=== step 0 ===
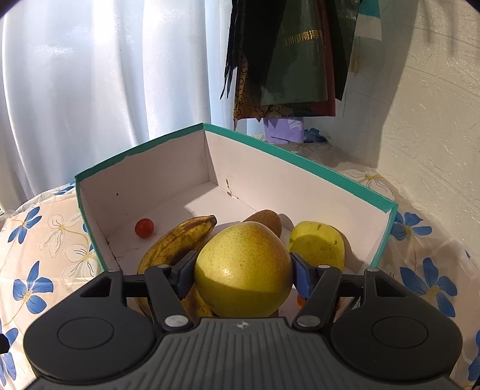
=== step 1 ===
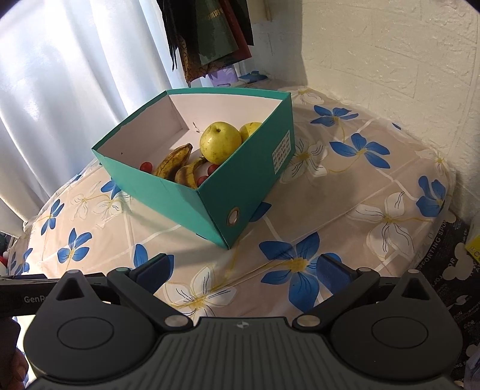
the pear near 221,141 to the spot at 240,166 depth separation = 72 mm
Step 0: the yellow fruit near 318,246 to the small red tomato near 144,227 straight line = 215 mm
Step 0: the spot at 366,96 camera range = 358 mm
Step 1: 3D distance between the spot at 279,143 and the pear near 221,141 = 81 mm
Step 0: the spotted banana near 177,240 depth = 236 mm
